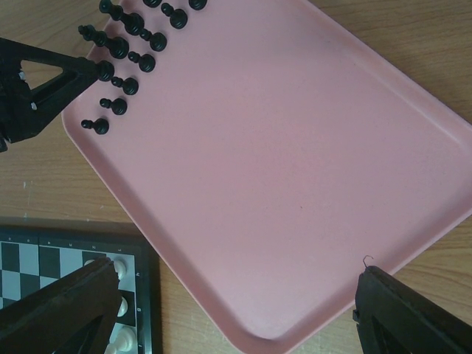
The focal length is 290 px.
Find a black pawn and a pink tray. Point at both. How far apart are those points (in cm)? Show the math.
Black pawn: pixel (100, 125), depth ≈ 27.3 cm
Pink tray: pixel (276, 156), depth ≈ 21.8 cm
Gap across the image ≈ 16.2 cm
Depth gap = 27.3 - 21.8 = 5.5 cm
Distance = √(gap across the image² + depth gap²) = √(16.2² + 5.5²) = 17.1 cm
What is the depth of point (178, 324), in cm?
25.8
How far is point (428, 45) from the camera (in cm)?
18.1
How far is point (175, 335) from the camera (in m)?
0.259
